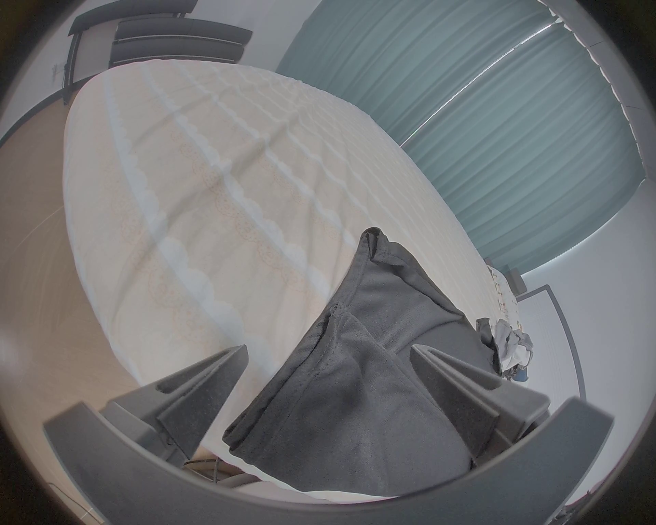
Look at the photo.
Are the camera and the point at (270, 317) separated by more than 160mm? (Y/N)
N
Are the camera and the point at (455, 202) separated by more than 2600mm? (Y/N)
N
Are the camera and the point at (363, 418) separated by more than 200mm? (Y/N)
N
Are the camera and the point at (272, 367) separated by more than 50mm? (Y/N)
Y
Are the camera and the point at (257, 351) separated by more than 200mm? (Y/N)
N
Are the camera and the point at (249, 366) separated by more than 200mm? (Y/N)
N
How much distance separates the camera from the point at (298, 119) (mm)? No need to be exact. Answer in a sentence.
The camera sees the point at (298, 119) at a depth of 285mm.
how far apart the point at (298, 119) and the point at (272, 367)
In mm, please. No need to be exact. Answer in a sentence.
Between the point at (298, 119) and the point at (272, 367), the distance is 395mm.
